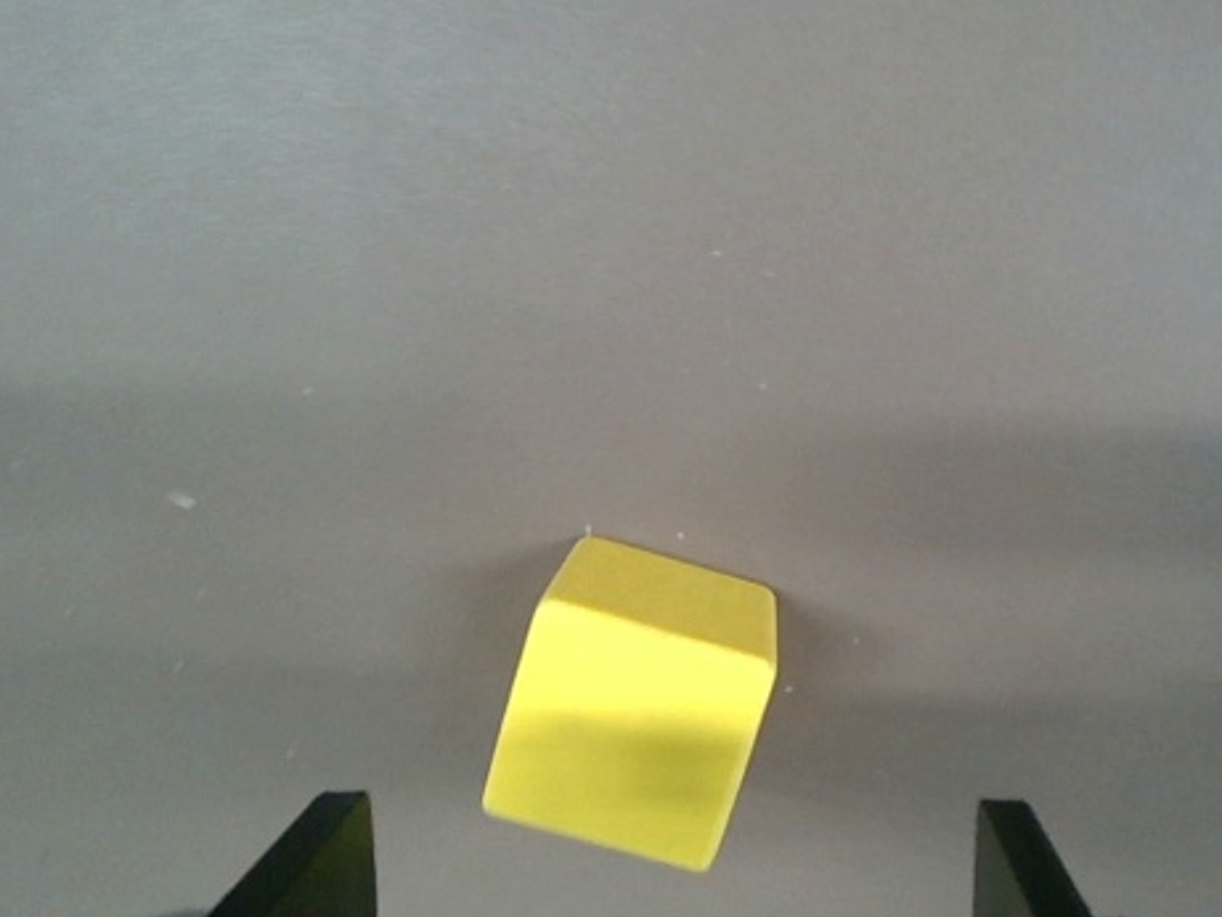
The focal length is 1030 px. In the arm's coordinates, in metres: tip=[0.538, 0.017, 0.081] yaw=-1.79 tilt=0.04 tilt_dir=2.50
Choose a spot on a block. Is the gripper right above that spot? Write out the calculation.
Block: pixel (642, 687)
Going straight down, the gripper lands at: (699, 716)
Error right in the image ~ -0.012 m
Error up in the image ~ 0.007 m
Image right, in the arm's axes = (cos(yaw), sin(yaw)) = (cos(-1.79), sin(-1.79)) = (-0.217, -0.976)
Image up, in the arm's axes = (-sin(yaw), cos(yaw)) = (0.976, -0.217)
Move = error right * image right + error up * image up = -0.012 * (-0.217, -0.976) + 0.007 * (0.976, -0.217) = (0.009, 0.010) m
Target = tip + move = (0.538, 0.017) + (0.009, 0.010) = (0.547, 0.027) m
Distance to move = sqrt(0.009**2 + 0.010**2) = 0.013 m
Lined up (within 0.02 m)? 0.013 < 0.02, so yes
